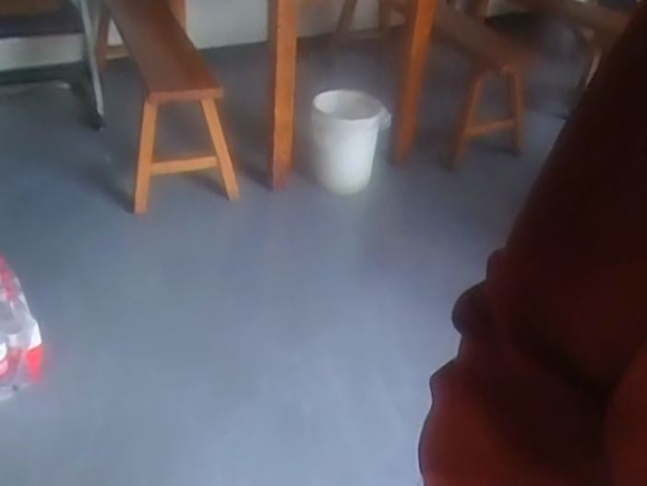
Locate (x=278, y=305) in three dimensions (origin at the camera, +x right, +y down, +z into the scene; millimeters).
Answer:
(-107, 148, 1684)

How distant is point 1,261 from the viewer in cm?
141.9

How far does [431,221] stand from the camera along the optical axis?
2009 mm

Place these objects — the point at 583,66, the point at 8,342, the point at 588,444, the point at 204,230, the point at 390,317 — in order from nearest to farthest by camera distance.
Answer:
the point at 588,444
the point at 8,342
the point at 204,230
the point at 390,317
the point at 583,66

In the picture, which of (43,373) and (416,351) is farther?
(416,351)

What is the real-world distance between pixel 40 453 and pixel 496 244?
1351 millimetres

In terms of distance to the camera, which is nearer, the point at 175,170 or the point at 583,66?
the point at 175,170

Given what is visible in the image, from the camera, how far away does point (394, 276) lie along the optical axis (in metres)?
1.925

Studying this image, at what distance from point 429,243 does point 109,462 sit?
41.11 inches

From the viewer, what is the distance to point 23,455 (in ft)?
4.434

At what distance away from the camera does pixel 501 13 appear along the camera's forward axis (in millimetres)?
2253

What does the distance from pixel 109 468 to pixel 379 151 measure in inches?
41.36

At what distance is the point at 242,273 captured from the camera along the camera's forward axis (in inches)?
65.46

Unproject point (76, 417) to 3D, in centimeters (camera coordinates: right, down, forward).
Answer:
(-48.6, 34.3, 141.8)

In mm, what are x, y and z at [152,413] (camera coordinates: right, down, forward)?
(-347, 347, 1458)

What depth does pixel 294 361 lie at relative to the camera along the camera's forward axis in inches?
63.03

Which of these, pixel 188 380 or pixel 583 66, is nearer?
pixel 188 380

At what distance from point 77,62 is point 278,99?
565 millimetres

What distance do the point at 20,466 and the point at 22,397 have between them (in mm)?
142

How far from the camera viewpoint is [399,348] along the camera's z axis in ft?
5.964

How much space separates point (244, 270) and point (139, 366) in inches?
12.79

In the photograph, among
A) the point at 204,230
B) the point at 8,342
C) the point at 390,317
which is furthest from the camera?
the point at 390,317

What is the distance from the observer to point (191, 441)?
1426 millimetres
